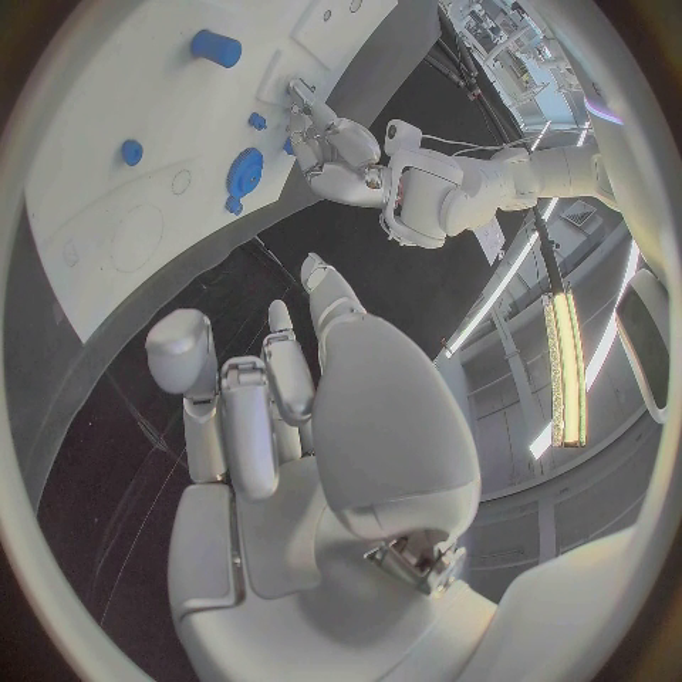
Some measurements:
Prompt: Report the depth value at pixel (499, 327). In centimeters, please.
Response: roughly 204.4 centimeters

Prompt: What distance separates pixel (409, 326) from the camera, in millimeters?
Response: roughly 1113 millimeters

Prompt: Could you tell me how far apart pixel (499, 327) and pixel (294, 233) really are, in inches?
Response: roughly 107.2 inches

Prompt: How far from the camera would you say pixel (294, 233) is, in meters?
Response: roughly 1.018 meters

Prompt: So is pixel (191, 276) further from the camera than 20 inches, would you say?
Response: no

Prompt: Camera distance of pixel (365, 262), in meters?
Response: roughly 1.035 meters

